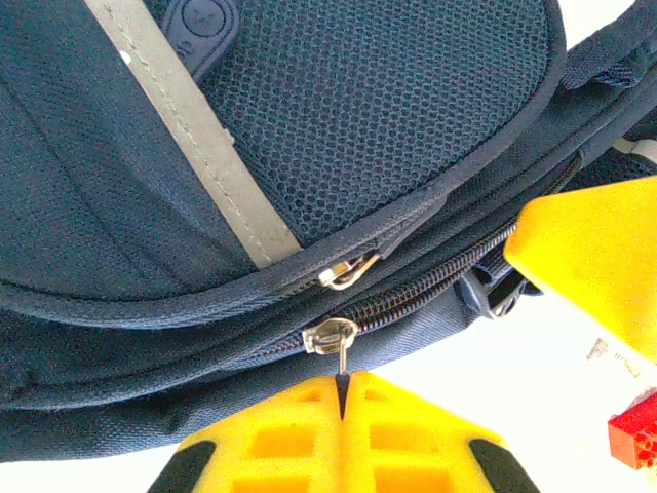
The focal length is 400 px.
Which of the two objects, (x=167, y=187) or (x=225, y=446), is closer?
(x=225, y=446)

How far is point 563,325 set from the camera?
28.1 centimetres

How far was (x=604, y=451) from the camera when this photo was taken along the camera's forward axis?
31.3cm

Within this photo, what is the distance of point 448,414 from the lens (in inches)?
2.77

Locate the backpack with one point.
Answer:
(309, 123)

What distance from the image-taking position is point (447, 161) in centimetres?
12.4

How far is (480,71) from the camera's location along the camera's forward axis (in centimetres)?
13.4

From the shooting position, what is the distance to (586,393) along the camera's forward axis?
0.978ft

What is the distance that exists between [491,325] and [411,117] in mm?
179

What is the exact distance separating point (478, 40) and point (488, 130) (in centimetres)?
3.5

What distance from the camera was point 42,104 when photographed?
0.369 ft

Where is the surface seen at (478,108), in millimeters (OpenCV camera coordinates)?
(50, -45, 130)

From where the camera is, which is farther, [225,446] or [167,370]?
[167,370]

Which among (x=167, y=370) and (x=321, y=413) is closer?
(x=321, y=413)

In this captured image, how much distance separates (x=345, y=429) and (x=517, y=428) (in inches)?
10.51

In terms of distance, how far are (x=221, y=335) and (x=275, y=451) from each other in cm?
5.3

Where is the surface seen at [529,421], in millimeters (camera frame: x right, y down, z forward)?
(143, 123, 281)

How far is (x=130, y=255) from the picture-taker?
110 millimetres
